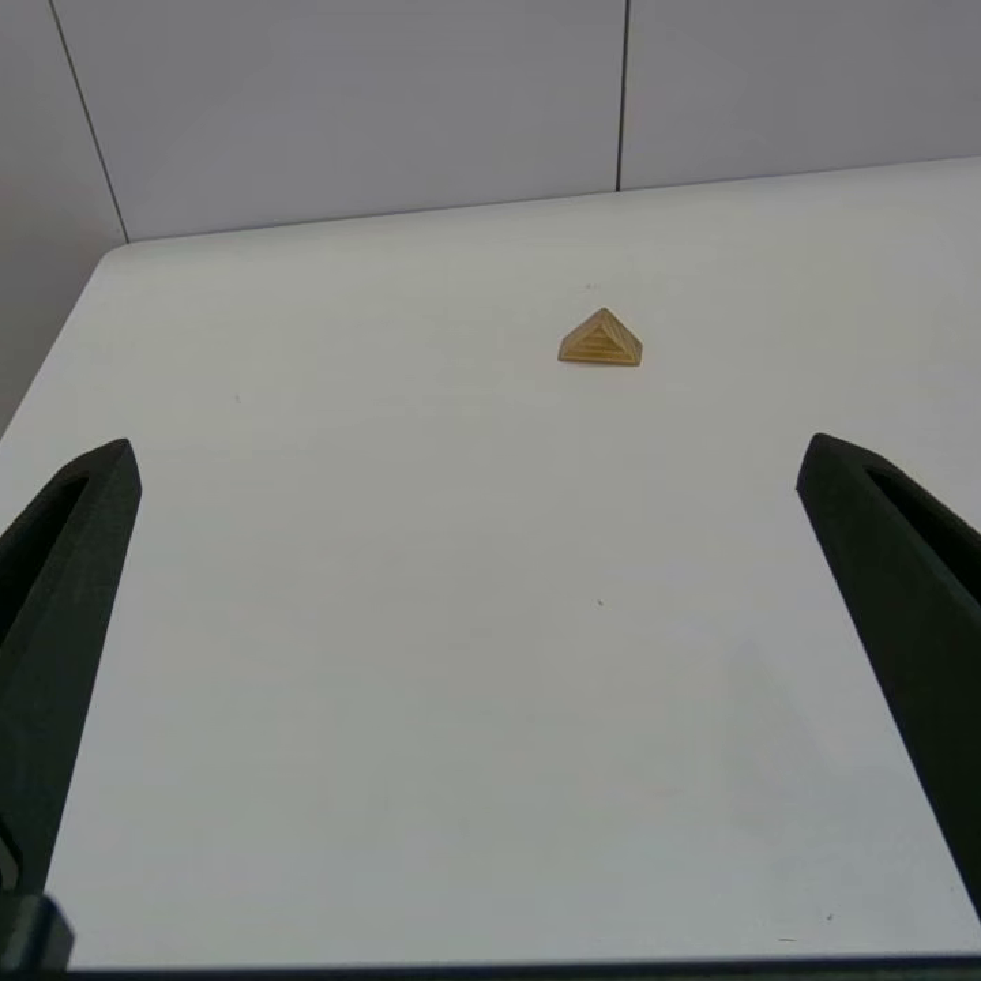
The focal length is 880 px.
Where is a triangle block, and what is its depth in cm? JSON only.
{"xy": [601, 342], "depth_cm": 51.6}
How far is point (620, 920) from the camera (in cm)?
27.8
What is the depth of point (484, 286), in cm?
60.8
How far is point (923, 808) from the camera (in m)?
0.296
